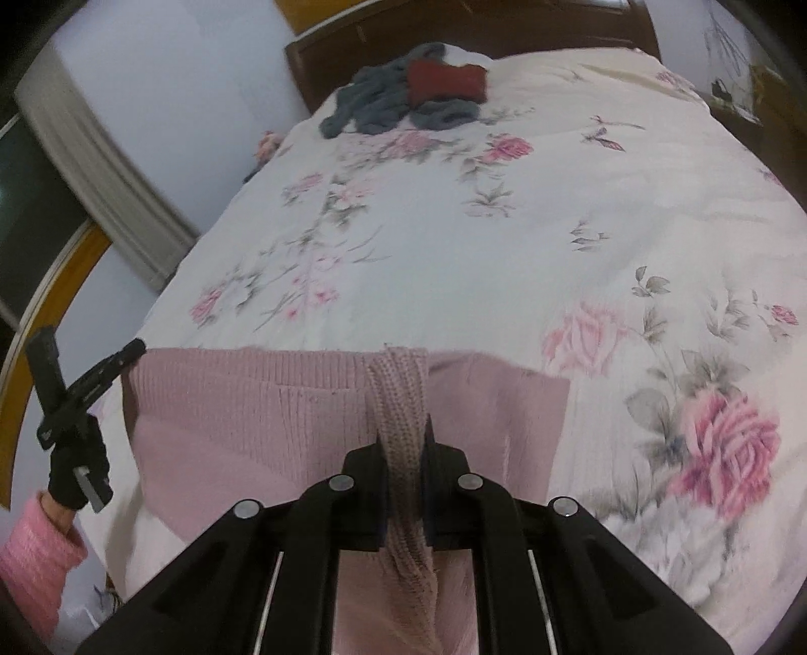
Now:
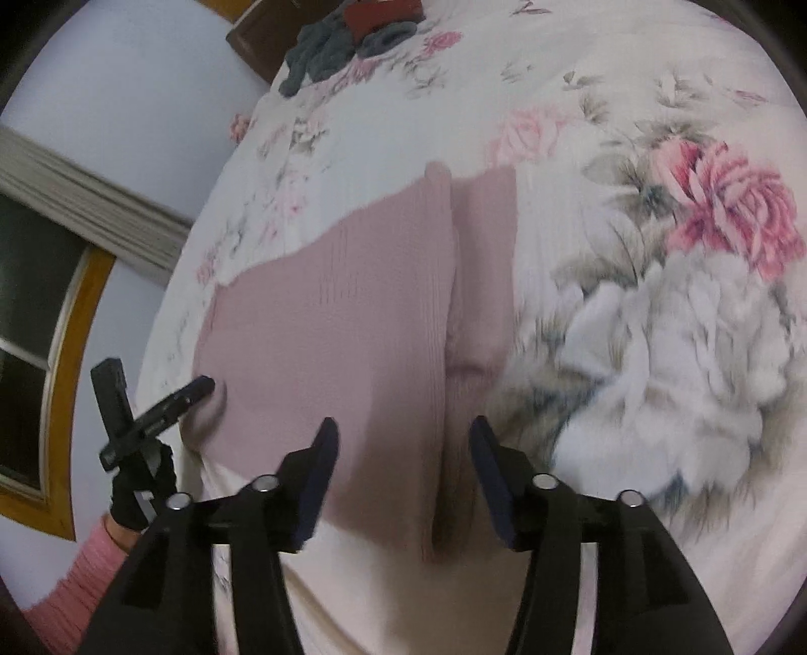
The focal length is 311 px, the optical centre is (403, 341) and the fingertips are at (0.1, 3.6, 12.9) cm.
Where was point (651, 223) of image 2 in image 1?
[663, 470]
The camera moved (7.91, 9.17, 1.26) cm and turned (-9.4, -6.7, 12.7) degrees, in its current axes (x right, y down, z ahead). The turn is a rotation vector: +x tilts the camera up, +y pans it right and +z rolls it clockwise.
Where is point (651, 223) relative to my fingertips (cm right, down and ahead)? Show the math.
Same point in image 1: (663, 470)
Lens distortion: too large to triangulate
Estimated depth ≈ 12.4 cm
Right of the camera ≈ 14.1 cm
Down from the camera ≈ -6.7 cm
From the fingertips = (right, down, depth) - fingertips = (14.1, -6.7, 12.4) - (0.1, 3.6, 12.9) = (14.0, -10.3, -0.5) cm
Between the fingers? no
